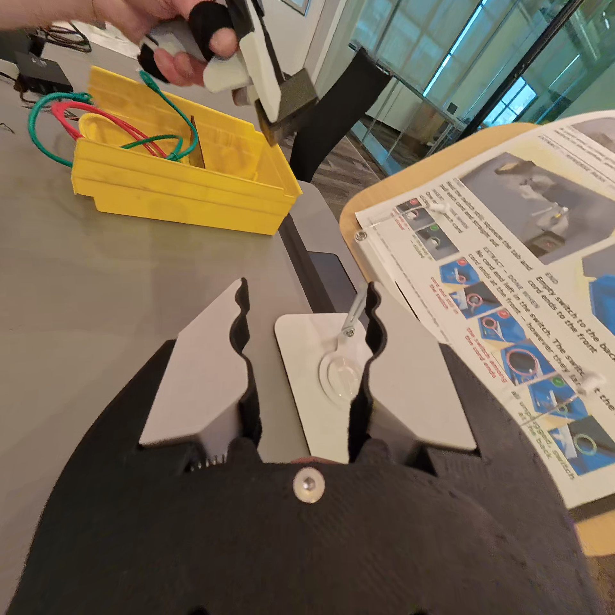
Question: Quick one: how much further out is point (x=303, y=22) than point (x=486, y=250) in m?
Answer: 3.625 m

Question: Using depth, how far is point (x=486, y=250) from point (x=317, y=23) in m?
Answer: 5.620 m

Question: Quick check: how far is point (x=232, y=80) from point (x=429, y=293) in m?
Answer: 0.247 m

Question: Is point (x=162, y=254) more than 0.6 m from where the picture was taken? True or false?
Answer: false

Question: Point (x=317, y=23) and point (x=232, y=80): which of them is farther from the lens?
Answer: point (x=317, y=23)

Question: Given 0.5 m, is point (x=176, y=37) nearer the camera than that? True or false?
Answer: true

